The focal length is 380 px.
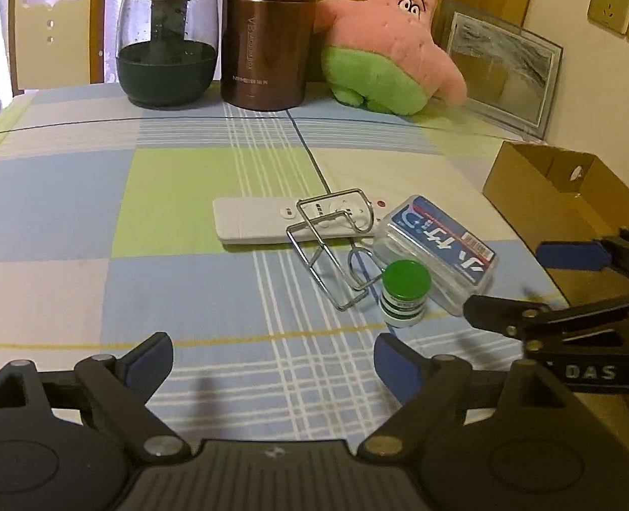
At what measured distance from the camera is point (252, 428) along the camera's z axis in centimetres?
17.0

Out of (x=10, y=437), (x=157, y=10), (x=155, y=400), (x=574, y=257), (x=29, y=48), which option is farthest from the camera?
(x=29, y=48)

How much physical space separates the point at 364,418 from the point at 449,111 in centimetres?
49.8

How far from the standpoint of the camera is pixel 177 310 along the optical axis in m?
0.210

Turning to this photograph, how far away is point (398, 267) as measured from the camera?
0.743 ft

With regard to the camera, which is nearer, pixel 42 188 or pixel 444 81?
pixel 42 188

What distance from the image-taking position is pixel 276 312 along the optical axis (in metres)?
0.225

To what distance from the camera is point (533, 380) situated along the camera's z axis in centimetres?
8.2

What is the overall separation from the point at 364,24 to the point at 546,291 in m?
0.359

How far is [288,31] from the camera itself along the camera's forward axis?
0.373 metres

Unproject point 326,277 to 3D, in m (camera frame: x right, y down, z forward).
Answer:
(0.008, 0.015, 0.254)

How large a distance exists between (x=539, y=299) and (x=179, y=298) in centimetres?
27.6

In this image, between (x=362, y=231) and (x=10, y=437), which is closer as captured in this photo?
(x=10, y=437)

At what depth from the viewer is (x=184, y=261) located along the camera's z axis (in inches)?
9.36

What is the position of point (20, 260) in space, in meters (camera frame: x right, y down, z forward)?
(-0.204, 0.004, 0.204)

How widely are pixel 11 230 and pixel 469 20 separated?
650mm

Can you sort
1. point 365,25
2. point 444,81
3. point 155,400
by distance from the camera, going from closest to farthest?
point 155,400 → point 365,25 → point 444,81

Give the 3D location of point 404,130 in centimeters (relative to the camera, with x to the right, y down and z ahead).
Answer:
(11.7, -15.8, 45.1)

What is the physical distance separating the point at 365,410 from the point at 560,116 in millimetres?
605

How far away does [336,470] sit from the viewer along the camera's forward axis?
56 mm

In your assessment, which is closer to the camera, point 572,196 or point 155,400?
point 155,400

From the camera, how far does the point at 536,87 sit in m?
0.492

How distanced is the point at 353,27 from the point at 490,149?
0.245 metres
